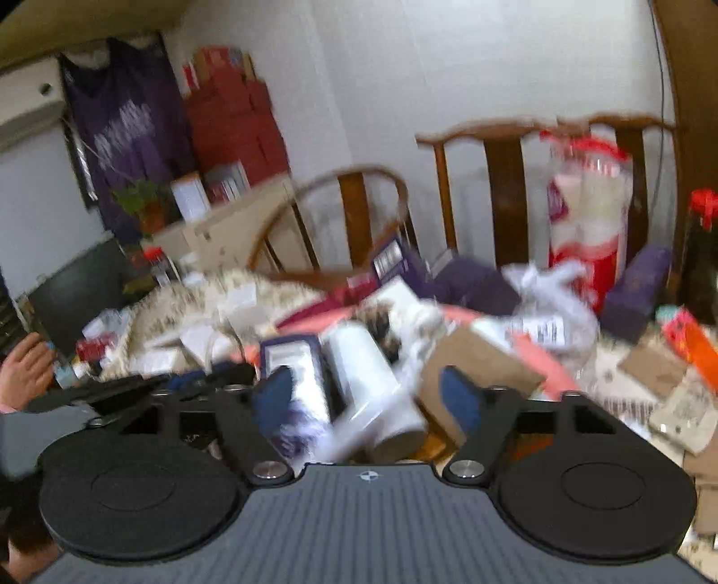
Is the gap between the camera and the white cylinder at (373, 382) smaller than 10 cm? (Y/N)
N
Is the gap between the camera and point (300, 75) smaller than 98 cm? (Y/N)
N
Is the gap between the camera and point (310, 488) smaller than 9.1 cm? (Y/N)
Y
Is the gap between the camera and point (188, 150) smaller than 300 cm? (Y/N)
Y
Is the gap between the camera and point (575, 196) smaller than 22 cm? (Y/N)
N
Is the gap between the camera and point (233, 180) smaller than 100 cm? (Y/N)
N
